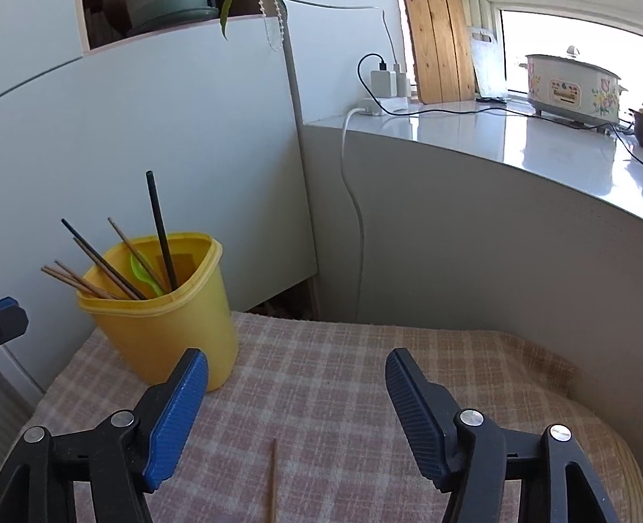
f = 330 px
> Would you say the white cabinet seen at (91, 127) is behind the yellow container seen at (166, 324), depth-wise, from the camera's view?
yes
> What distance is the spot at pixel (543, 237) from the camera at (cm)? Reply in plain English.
The distance from the camera to the spot at pixel (543, 237) is 27.3 cm.
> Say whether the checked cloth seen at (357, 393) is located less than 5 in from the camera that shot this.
no
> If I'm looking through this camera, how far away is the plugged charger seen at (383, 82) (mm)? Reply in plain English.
From where the picture was taken, the plugged charger seen at (383, 82) is about 535 mm away.
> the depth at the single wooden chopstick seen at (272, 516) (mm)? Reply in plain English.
From the lens, the single wooden chopstick seen at (272, 516) is about 198 mm away.
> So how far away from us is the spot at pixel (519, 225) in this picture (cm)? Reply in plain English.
The range from the camera to the spot at pixel (519, 225) is 29.4 cm.
